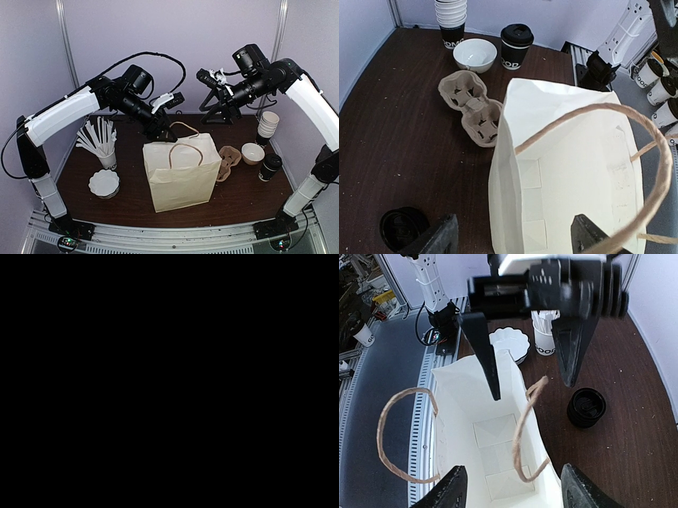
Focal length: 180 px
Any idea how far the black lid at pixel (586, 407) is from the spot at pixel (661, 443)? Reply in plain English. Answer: I'd say 11.6 inches.
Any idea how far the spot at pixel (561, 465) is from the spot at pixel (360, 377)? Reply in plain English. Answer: I'd say 31.0 inches.
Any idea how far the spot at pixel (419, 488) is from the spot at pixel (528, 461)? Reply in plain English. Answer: I'd say 11.8 inches.
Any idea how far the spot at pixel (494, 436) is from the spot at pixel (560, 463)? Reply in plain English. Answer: I'd say 7.1 inches.
